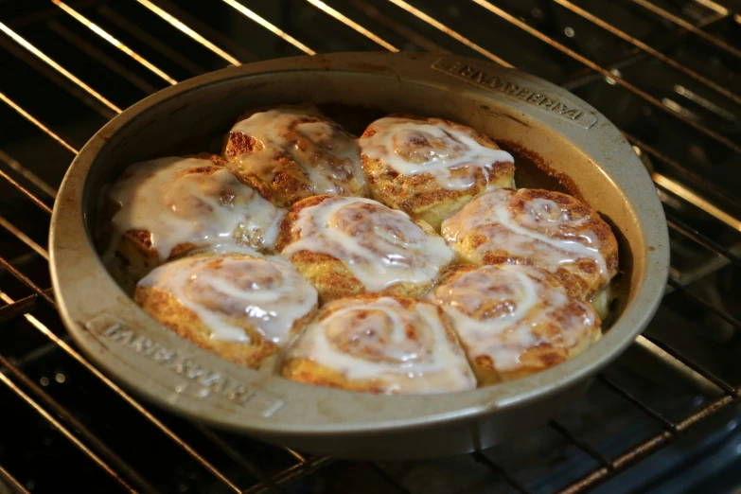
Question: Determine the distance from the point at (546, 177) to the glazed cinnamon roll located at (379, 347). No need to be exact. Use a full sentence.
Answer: The glazed cinnamon roll located at (379, 347) lies at a distance from the point at (546, 177) of about 0.16 m.

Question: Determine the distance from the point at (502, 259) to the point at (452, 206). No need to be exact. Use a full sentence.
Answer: The point at (452, 206) lies at a distance from the point at (502, 259) of about 0.05 m.

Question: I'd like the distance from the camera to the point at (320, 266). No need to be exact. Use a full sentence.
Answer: Measured from the camera, the point at (320, 266) is 0.49 m away.

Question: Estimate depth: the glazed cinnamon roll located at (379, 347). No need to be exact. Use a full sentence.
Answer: In this image, the depth of the glazed cinnamon roll located at (379, 347) is roughly 0.45 m.

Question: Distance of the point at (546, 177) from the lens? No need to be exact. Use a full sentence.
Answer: The distance between the lens and the point at (546, 177) is 0.57 m.

